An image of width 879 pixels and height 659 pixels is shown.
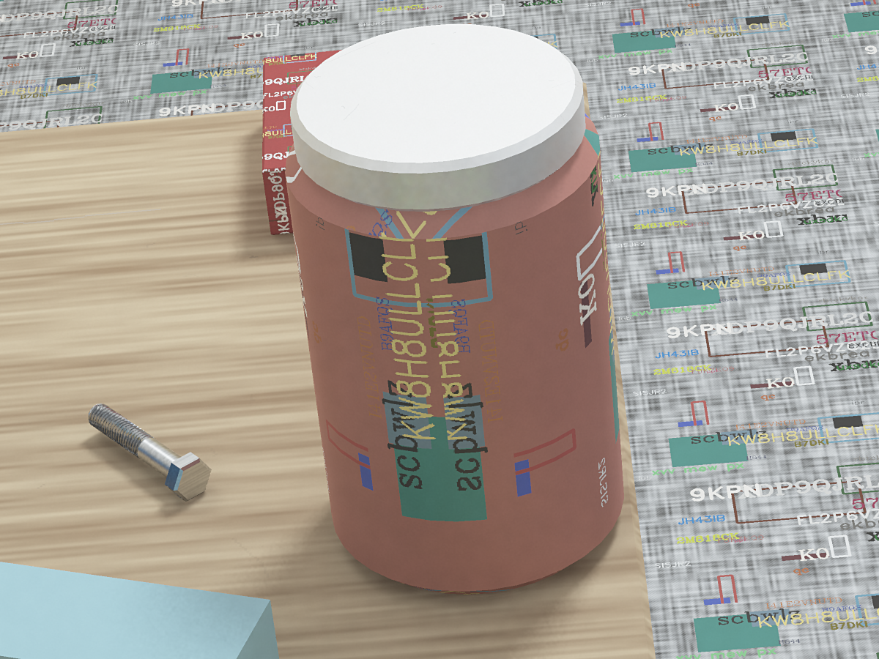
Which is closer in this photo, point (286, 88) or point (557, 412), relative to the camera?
point (557, 412)

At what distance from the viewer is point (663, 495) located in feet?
7.876

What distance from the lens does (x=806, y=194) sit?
2753 mm

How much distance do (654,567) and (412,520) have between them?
4.870 ft

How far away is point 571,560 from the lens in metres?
0.873

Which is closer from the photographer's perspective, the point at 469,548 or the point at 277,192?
the point at 469,548

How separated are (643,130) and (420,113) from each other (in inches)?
81.46

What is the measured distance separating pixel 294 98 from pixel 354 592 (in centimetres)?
14.7

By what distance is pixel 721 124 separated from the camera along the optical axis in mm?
2869

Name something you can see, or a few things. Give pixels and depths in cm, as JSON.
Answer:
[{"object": "bolt", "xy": [153, 452], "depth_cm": 93.1}]

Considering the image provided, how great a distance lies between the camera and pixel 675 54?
298.9cm

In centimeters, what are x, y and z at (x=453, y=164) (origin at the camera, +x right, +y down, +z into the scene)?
(0.4, -4.3, 79.5)

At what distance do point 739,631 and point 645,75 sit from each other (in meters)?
0.848

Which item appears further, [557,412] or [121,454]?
[121,454]

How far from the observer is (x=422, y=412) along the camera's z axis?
83.4 centimetres

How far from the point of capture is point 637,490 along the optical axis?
94.84 inches

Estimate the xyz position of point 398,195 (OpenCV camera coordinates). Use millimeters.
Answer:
(-11, -35, 800)

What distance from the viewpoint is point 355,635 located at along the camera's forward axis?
86.5 cm
